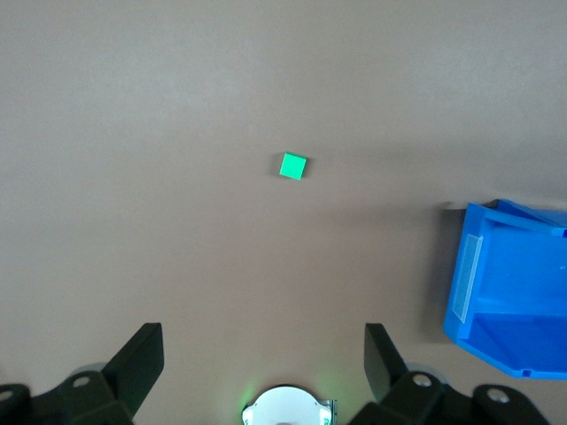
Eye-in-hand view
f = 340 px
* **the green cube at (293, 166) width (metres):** 0.04
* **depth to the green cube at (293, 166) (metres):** 0.55
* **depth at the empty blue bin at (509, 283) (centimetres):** 61
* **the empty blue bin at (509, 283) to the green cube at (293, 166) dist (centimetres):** 44
